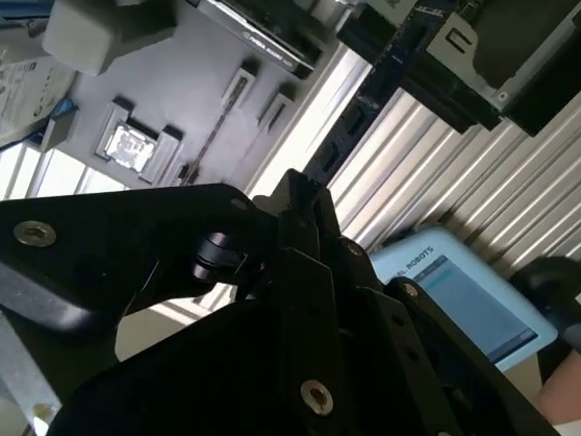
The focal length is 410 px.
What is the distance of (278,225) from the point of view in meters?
0.115

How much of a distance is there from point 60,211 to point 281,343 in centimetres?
5.0

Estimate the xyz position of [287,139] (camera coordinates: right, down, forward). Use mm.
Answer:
(-2, -71, 370)

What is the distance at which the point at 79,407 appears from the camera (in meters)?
0.055

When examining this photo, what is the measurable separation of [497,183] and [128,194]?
37.9 centimetres

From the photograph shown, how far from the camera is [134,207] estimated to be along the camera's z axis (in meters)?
0.091

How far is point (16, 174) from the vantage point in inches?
15.30

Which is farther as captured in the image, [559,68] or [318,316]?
[559,68]

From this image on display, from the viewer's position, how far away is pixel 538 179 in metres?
0.388

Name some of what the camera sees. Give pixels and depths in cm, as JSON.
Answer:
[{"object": "ram", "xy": [374, 88], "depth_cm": 13.4}]

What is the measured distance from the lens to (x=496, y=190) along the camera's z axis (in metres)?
0.395

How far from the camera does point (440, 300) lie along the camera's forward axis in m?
0.423

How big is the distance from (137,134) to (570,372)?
2.629ft

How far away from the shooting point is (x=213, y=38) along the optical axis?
1.054ft

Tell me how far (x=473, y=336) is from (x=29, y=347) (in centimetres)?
46.4

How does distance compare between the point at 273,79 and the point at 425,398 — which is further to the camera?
the point at 273,79

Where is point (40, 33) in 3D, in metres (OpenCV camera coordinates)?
(-0.155, -0.114, 0.250)

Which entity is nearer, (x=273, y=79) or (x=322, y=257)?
(x=322, y=257)
